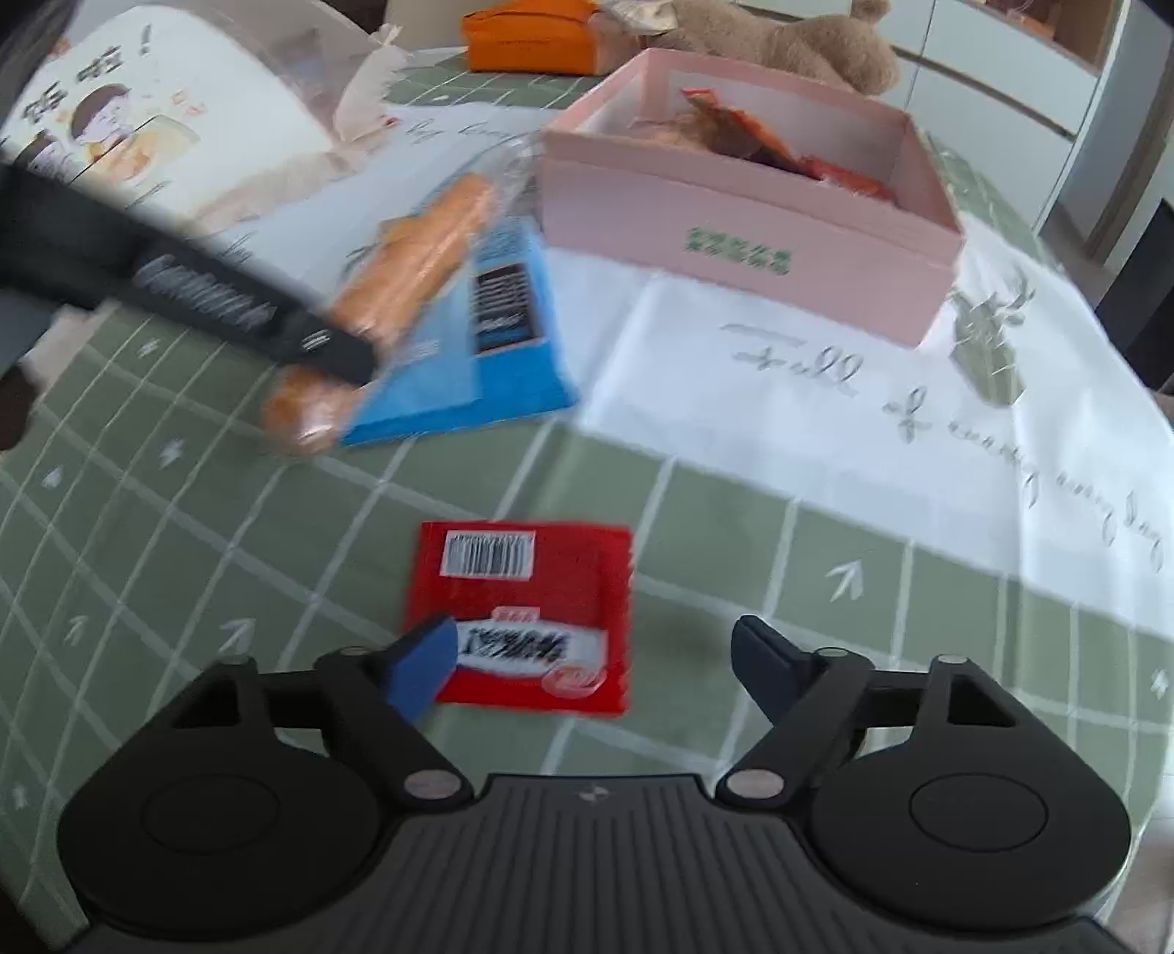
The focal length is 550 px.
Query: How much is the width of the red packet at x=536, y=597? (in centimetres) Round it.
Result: 7 cm
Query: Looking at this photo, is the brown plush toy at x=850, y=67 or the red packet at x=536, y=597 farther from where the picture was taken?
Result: That would be the brown plush toy.
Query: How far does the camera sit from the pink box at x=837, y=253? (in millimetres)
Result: It's roughly 206 mm from the lens.
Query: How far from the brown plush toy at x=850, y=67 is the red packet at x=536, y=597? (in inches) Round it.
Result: The distance is about 18 in.
